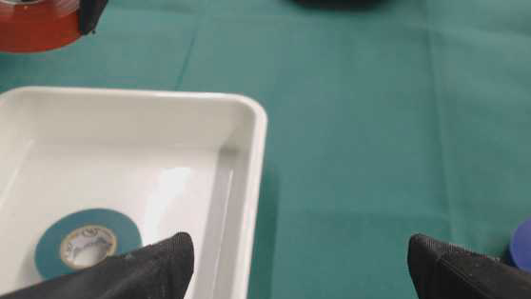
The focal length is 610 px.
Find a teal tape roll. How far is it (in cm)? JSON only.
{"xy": [89, 235], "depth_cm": 43.6}
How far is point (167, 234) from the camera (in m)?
0.457
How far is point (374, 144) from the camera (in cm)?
52.8
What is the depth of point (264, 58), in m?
0.606
